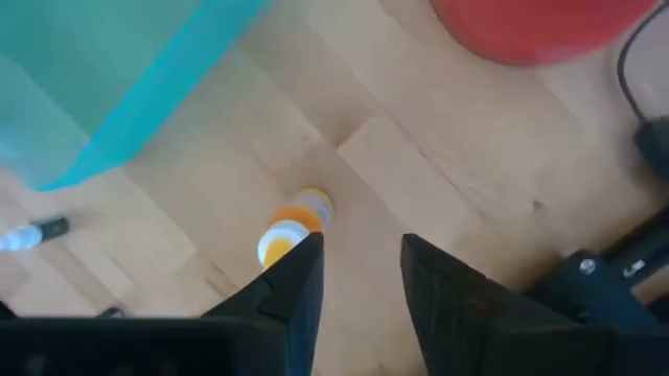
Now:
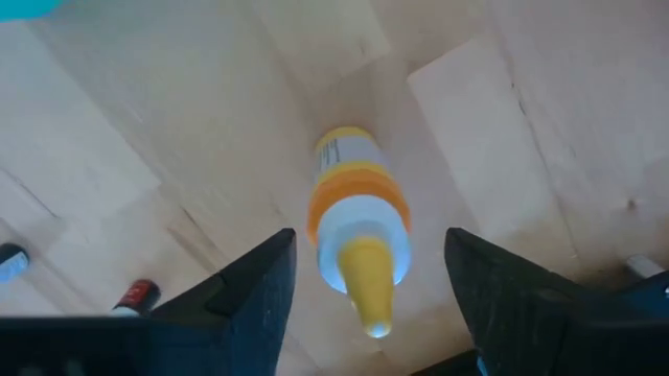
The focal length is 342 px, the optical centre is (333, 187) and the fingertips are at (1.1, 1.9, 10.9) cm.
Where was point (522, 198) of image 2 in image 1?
[449, 217]
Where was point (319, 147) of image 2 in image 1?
[291, 205]
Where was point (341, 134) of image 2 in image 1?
[299, 194]
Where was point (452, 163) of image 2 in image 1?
[387, 201]
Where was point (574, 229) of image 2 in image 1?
[501, 232]
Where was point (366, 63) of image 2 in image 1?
[308, 146]
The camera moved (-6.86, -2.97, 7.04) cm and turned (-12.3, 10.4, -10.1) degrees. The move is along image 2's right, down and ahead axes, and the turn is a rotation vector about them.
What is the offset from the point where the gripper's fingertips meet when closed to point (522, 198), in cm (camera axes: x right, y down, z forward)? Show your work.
Same point in image 1: (449, 217)
Lens distortion: small
With the camera's turn undone = (449, 217) rotated by (12.3, -10.4, 10.1) degrees = (383, 158)
Parallax in x = 383 - 522 = -139 px
Pixels from centre = 383 - 333 = 50 px
Depth = (focal length * move right - pixels from centre * move ahead) / parallax = (342 * (-6.86) - 50 * 7.04) / (-139) = (-2346.12 - 352) / (-139) = -2698.12 / (-139) = 19.4 cm
Right of the camera = (x - centre x) * depth / focal length = (522 - 333) * 19.4 / 342 = 10.7 cm
Down from the camera = (y - centre y) * depth / focal length = (198 - 187) * 19.4 / 342 = 0.6 cm
Offset = (right, down, depth) - fingertips = (10.7, 0.6, 19.4) - (1.1, 1.9, 10.9) = (9.6, -1.3, 8.5) cm
Is that point where the fingertips would close? no
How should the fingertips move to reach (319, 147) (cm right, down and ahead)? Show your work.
Same point in image 1: (291, 205)
Lens distortion: small
With the camera's turn undone = (291, 205) rotated by (12.3, -10.4, 10.1) degrees = (229, 117)
Parallax in x = 229 - 319 = -90 px
Pixels from centre = 229 - 333 = -104 px
Depth = (focal length * move right - pixels from centre * move ahead) / parallax = (342 * (-6.86) - (-104) * 7.04) / (-90) = (-2346.12 - (-732.16)) / (-90) = -1613.96 / (-90) = 17.9 cm
Right of the camera = (x - centre x) * depth / focal length = (319 - 333) * 17.9 / 342 = -0.7 cm
Down from the camera = (y - centre y) * depth / focal length = (147 - 187) * 17.9 / 342 = -2.1 cm
Offset = (right, down, depth) - fingertips = (-0.7, -2.1, 17.9) - (1.1, 1.9, 10.9) = (-1.8, -4.0, 7.0) cm
Is that point where the fingertips would close? no
